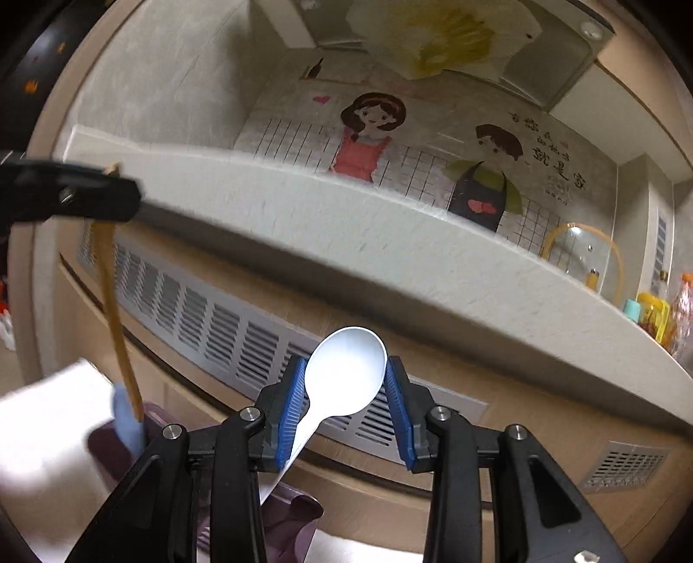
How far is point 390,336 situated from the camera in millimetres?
186

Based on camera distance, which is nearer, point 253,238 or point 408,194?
point 253,238

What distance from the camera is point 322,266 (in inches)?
6.71

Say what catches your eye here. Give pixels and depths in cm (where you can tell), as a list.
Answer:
- holder [299, 515]: 15.1 cm
- white plastic spoon [346, 372]: 12.3 cm
- wooden spoon [113, 302]
- table [47, 437]

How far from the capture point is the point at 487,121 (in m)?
0.63

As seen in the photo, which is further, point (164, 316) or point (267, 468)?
point (164, 316)

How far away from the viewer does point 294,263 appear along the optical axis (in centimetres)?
19.3

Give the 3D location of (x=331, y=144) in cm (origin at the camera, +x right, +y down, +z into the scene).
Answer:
(-4.0, -46.5, 74.2)

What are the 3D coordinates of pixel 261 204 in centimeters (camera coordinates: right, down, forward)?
(-5.7, -6.1, 17.0)

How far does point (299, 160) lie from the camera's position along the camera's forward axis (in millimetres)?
768

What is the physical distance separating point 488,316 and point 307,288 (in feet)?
0.41

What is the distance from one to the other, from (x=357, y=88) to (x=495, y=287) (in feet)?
2.90

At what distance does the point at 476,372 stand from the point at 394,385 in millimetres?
112

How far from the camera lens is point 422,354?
0.18 metres

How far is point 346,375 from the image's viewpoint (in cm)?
12.2

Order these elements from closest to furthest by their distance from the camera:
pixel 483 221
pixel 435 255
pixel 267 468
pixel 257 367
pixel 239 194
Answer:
pixel 267 468
pixel 435 255
pixel 239 194
pixel 257 367
pixel 483 221

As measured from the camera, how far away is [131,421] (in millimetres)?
154

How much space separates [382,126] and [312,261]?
0.74 m
